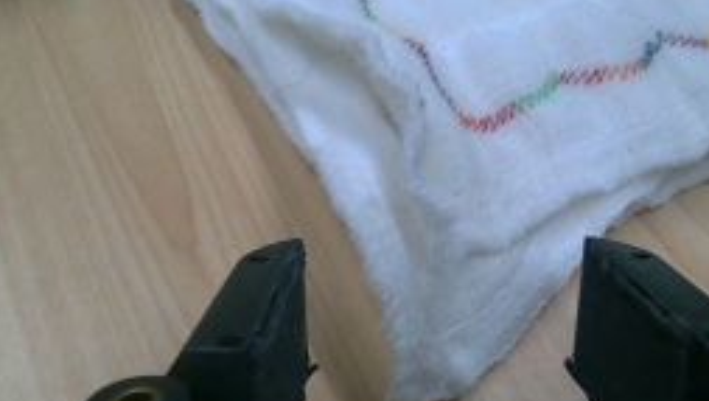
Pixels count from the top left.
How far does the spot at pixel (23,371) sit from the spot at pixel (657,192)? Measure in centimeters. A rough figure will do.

16 cm.

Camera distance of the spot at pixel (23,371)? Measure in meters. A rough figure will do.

0.13 m.

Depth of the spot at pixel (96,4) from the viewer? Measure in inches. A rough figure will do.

8 in.

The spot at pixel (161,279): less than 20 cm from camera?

Yes.

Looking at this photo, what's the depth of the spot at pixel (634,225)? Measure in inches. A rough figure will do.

6 in.

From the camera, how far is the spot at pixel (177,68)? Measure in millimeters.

180 mm.

